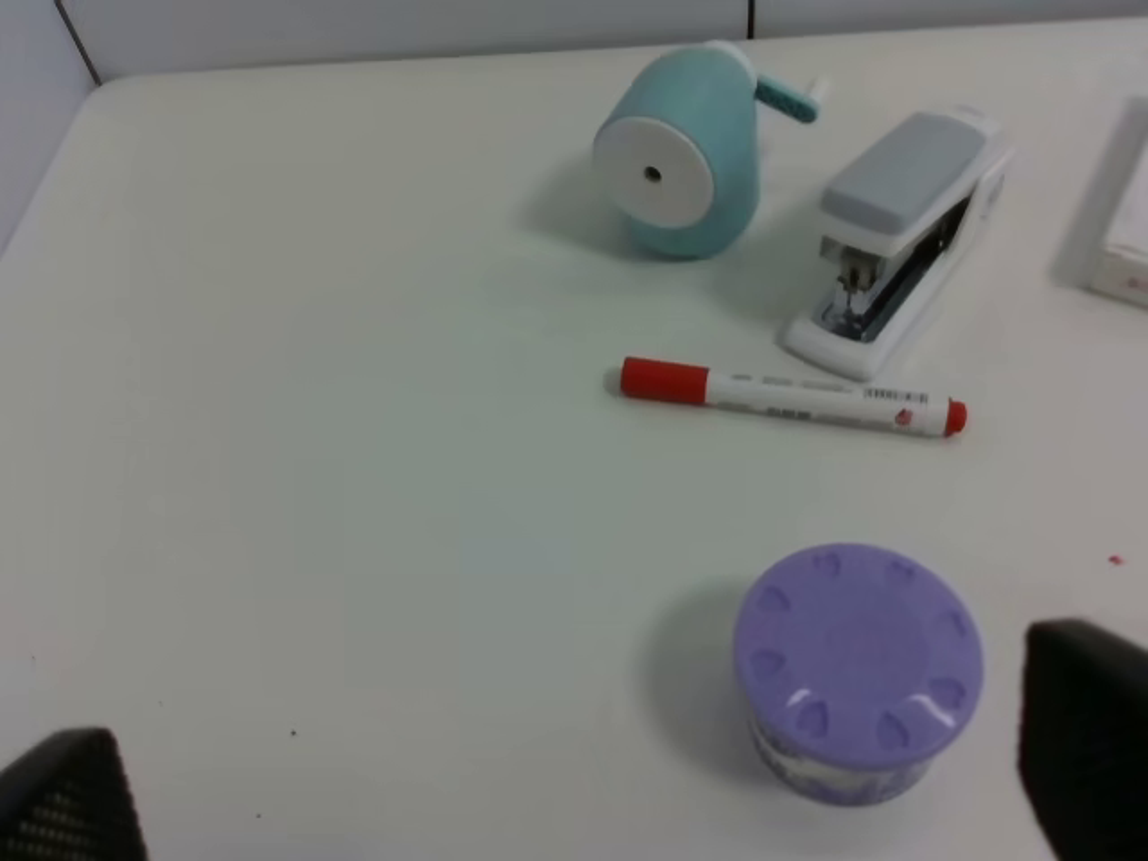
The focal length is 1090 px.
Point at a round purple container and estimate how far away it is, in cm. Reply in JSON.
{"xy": [856, 669], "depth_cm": 34.1}
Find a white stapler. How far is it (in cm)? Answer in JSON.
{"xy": [897, 241], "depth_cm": 43.7}
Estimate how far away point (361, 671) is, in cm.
41.2
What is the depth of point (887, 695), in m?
0.336
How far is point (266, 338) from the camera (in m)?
0.534
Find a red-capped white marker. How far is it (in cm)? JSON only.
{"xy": [791, 397], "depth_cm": 46.8}
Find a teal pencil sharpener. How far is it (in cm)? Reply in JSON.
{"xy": [680, 151], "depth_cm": 47.8}
